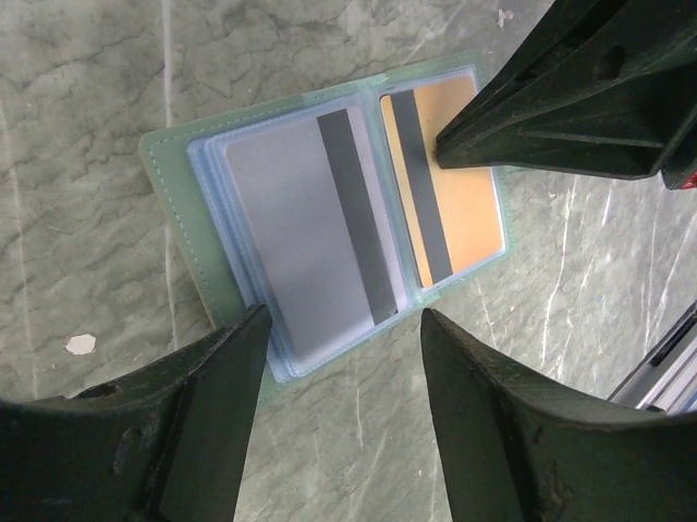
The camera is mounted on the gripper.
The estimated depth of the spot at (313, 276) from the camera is 16.0 centimetres.
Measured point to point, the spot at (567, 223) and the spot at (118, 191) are 24.5 centimetres apart.
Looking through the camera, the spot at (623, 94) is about 13.6 centimetres away.
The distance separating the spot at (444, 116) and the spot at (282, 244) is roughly 9.7 centimetres.
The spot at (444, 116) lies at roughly 19.1 centimetres from the camera.
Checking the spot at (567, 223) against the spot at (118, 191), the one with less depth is the spot at (118, 191).
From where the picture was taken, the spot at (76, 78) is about 12.0 centimetres away.
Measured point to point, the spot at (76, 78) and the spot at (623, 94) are 16.7 centimetres apart.
